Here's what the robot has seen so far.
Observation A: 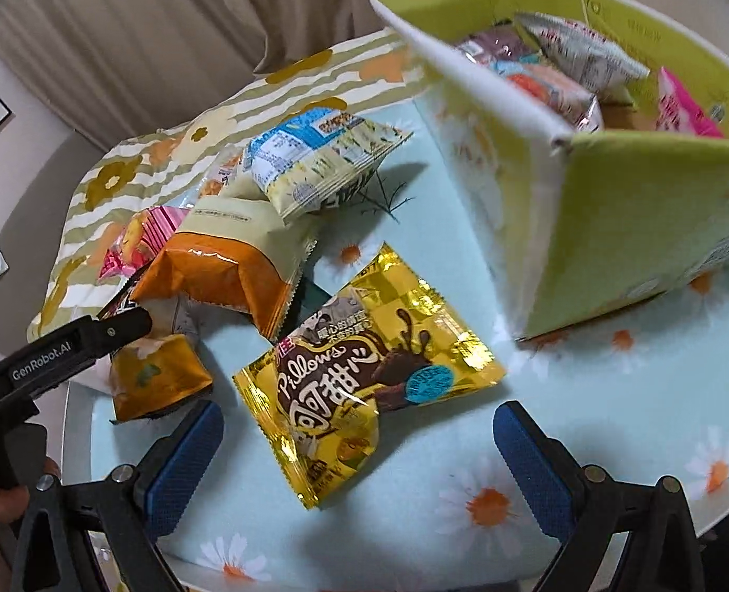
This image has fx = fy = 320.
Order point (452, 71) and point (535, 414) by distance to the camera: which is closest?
Point (452, 71)
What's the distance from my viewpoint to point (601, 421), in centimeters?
12.0 cm
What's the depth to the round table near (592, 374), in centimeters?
13.4 cm
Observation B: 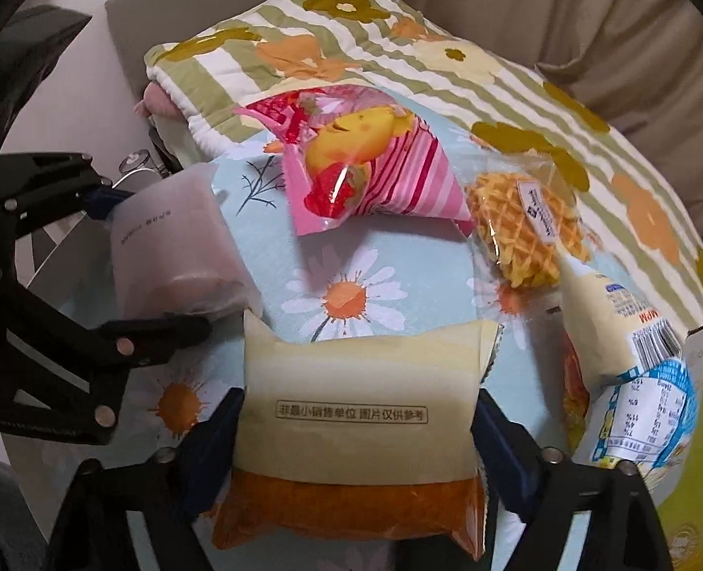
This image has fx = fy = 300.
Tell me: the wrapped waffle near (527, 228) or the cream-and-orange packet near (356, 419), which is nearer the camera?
The cream-and-orange packet
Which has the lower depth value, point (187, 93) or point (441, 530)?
Point (441, 530)
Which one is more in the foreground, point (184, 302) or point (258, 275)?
Point (184, 302)
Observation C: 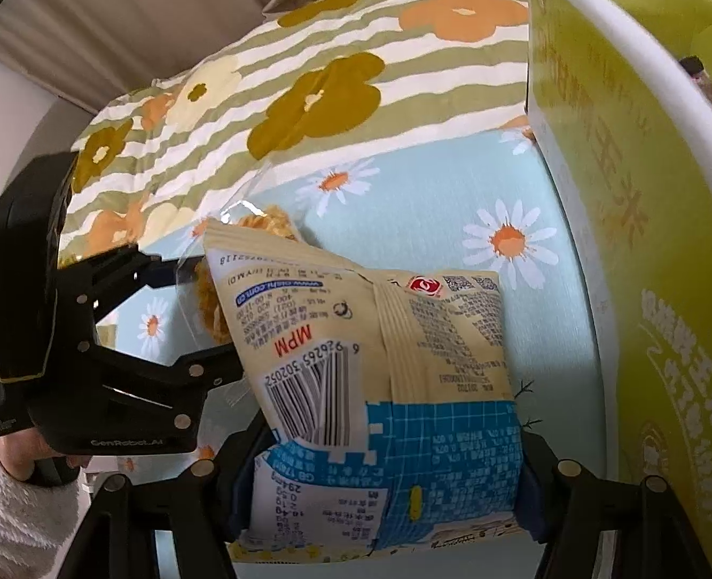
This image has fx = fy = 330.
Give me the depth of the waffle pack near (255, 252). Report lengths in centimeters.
10.1 cm
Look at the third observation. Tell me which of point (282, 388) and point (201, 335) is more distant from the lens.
Point (201, 335)
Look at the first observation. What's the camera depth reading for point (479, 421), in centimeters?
14.4 cm
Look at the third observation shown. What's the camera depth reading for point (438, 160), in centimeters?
20.2 cm
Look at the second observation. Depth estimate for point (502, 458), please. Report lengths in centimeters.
6.8 cm
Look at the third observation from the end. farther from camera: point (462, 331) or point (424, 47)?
Point (462, 331)
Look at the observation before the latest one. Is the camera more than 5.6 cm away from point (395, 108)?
Yes
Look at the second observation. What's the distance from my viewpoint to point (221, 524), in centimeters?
7.1 cm
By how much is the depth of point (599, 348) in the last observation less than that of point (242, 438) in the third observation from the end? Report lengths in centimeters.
6.1 cm
